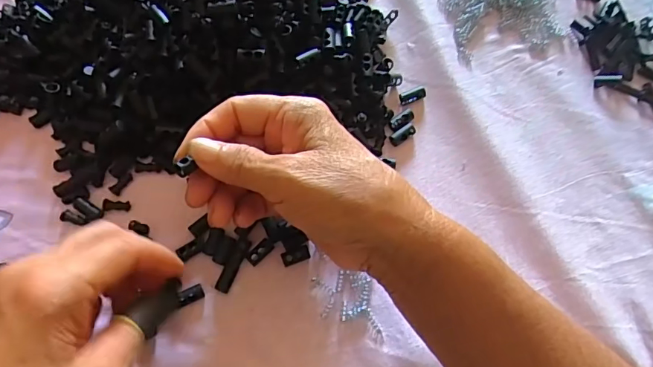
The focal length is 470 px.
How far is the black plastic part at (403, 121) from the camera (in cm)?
33.4
